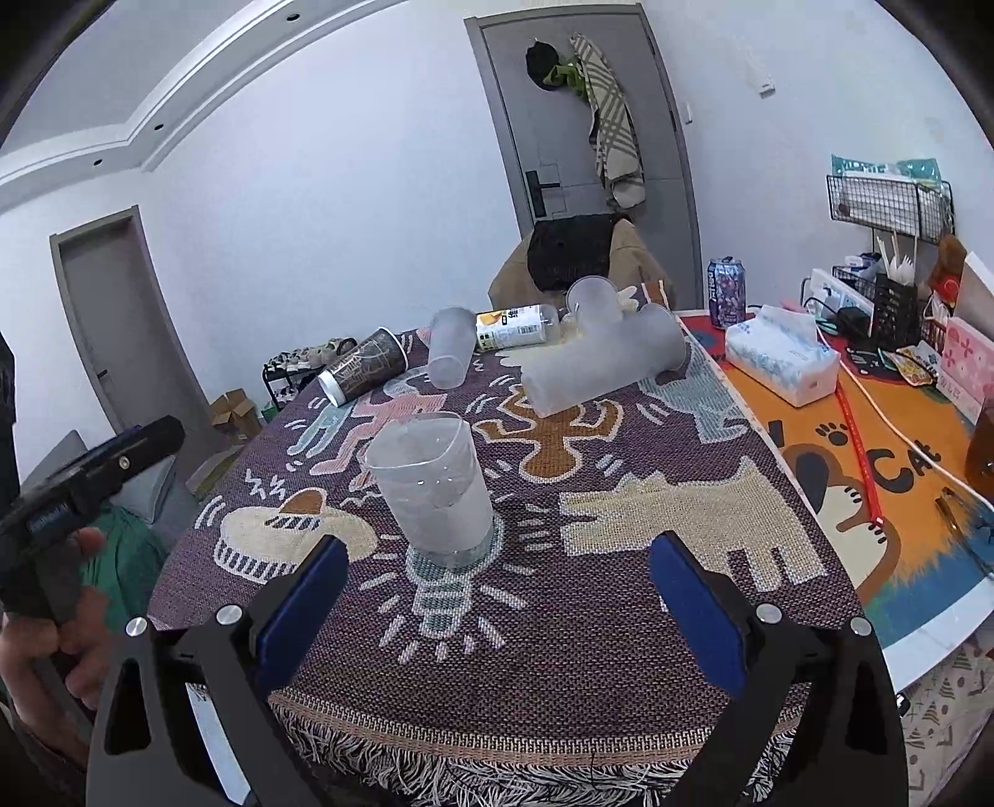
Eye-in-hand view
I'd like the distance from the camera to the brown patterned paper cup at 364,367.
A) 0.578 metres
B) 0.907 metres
A
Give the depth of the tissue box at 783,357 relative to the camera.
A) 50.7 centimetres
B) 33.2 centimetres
B
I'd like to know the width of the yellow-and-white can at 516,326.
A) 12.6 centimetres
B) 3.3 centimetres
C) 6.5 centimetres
C
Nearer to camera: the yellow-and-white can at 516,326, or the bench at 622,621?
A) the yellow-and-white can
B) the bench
B
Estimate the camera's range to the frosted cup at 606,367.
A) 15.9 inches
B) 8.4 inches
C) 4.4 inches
A
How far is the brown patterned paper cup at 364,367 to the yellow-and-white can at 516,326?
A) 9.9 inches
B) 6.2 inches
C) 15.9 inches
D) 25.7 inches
A
